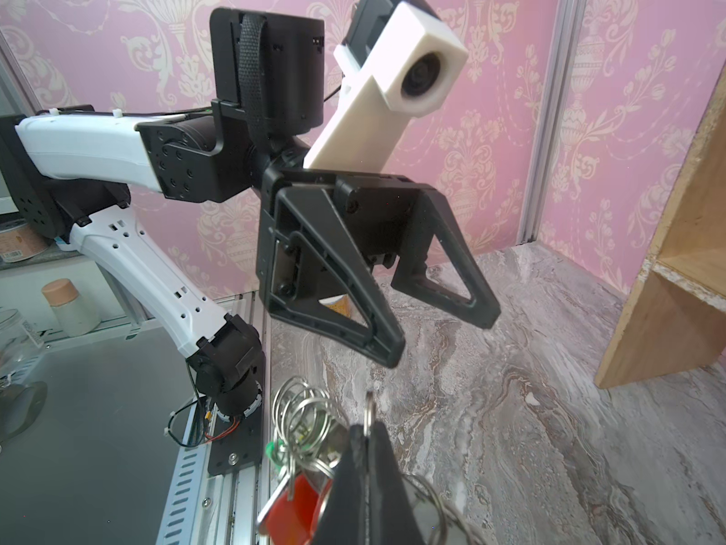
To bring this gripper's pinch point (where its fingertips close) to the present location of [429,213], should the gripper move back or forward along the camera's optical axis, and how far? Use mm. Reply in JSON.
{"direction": "forward", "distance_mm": 87}

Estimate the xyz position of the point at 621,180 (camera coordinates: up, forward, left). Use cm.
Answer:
(17.6, 60.9, -52.3)

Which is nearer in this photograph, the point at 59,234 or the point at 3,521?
the point at 59,234

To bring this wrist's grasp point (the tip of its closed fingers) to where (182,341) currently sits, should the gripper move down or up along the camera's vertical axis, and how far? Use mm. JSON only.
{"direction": "down", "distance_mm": 33}

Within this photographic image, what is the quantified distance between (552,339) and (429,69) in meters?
0.555

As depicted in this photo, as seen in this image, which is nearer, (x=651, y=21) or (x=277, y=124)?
(x=277, y=124)

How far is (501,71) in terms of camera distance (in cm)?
66.0

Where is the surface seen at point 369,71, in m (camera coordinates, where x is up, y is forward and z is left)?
(0.083, 0.133, -0.003)

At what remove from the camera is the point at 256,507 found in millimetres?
387

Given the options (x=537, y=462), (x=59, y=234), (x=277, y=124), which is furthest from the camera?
(x=537, y=462)

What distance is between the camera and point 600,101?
0.617 metres

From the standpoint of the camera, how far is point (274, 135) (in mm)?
202

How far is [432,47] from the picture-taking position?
0.123m

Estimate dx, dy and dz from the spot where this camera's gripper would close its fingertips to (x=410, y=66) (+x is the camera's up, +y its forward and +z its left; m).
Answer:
(0.130, 0.032, -0.020)

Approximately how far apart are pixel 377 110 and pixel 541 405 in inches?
18.60

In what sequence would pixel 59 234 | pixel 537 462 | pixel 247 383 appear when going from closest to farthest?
pixel 59 234, pixel 537 462, pixel 247 383

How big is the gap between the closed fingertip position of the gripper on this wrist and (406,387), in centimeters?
43.0

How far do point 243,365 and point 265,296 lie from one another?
1.050 feet

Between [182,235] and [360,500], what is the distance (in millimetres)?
730

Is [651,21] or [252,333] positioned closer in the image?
[252,333]

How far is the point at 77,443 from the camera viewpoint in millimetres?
474

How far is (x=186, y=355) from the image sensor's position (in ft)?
1.322

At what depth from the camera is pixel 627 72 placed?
1.836 feet

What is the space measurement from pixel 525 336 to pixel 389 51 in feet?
1.827

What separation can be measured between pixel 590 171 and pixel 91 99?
99.0 cm

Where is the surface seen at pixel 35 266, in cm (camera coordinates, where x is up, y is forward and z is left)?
(1.3, 66.2, 70.3)

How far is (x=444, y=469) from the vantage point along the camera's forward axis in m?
0.397
